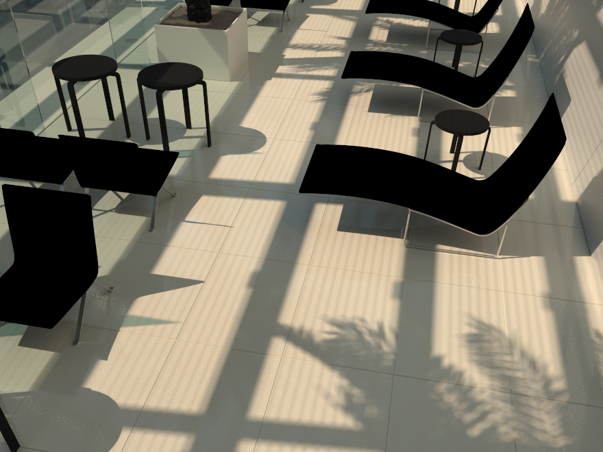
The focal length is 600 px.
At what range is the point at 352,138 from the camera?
7.26 m

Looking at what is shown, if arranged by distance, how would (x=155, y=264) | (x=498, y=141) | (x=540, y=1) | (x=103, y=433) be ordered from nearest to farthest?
1. (x=103, y=433)
2. (x=155, y=264)
3. (x=498, y=141)
4. (x=540, y=1)

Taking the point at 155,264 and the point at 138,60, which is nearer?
the point at 155,264

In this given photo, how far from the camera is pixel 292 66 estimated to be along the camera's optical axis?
29.8 ft

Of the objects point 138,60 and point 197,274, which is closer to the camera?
point 197,274

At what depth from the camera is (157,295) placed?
15.9ft

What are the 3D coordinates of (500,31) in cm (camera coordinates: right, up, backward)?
(325, 313, -1059)

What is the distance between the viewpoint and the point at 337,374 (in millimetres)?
4177

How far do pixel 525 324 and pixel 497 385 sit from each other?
2.45 feet

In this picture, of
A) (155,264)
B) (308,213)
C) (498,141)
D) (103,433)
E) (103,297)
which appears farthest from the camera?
(498,141)

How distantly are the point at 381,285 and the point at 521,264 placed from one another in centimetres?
131

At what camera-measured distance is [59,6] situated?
24.4 feet

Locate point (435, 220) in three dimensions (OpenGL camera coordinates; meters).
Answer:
(1.29, 0.04, -5.87)

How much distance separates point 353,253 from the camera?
17.7ft

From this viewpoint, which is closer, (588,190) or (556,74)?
(588,190)

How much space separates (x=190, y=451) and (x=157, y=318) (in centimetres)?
131

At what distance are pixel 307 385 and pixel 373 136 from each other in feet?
13.0

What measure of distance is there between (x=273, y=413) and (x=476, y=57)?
7.36 m

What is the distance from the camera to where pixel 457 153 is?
6.36 meters

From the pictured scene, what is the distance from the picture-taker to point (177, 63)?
6894 millimetres

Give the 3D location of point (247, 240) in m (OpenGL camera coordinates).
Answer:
(-0.50, -0.13, -5.52)

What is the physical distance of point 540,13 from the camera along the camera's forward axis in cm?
1038

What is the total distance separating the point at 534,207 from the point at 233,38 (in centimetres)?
463
